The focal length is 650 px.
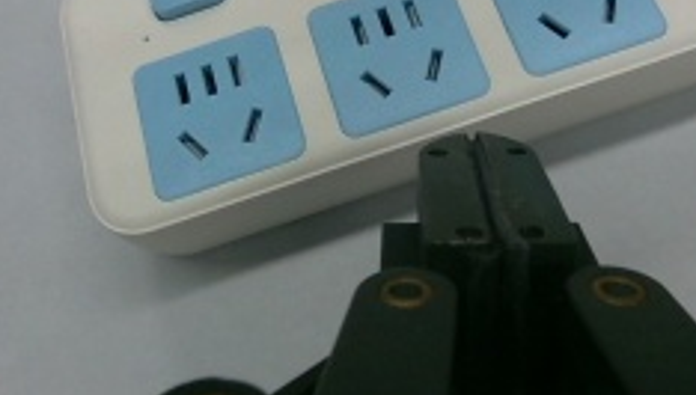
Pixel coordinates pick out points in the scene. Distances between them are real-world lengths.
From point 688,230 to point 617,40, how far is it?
52mm

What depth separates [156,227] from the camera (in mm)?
143

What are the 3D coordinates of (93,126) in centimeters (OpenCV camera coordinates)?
(-5.6, -1.6, 15.1)

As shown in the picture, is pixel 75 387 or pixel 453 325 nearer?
pixel 453 325

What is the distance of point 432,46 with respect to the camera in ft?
0.465

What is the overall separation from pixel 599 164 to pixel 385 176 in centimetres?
5.6

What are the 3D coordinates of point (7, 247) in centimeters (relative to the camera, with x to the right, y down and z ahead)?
(-8.8, 1.3, 17.9)

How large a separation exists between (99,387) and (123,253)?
0.032 meters

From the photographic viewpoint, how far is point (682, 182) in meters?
0.155

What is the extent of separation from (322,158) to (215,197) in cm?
2.4

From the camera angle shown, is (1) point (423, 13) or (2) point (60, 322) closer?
(1) point (423, 13)

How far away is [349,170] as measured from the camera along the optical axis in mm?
143

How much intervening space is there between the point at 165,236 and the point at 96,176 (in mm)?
20

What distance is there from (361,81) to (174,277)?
0.231 feet

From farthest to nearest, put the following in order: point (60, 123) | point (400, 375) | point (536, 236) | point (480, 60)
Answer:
point (60, 123)
point (480, 60)
point (536, 236)
point (400, 375)

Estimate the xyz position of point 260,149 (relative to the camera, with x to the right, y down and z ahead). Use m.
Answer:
(-0.019, -0.011, 0.142)

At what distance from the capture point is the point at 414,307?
7.1cm

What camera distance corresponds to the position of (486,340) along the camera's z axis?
8.1cm

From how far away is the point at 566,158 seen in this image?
16.1cm

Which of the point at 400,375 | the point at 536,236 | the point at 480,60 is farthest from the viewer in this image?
the point at 480,60

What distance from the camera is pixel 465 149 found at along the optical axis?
115 millimetres

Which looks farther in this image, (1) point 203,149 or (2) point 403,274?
(1) point 203,149

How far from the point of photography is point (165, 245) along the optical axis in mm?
153
